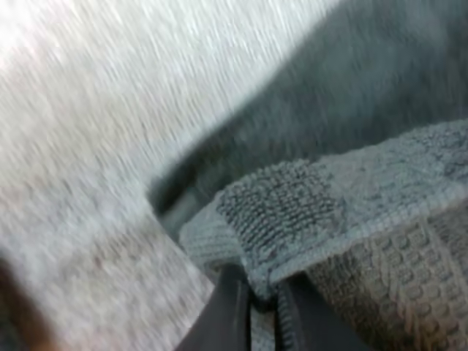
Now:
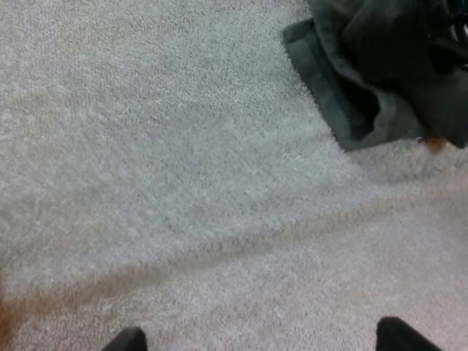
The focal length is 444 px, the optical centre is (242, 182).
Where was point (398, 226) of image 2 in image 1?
out of view
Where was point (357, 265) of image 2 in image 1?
out of view
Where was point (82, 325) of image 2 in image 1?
out of view
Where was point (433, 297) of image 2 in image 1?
out of view
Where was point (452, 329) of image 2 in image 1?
out of view
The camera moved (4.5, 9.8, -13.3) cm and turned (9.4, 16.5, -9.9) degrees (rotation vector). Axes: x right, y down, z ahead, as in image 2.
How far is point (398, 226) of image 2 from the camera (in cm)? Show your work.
Match in image 1: out of view, so can't triangulate
Depth by eye: about 40.6 cm
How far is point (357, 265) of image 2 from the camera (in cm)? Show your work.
Match in image 1: out of view, so can't triangulate
Depth by eye: about 37.5 cm
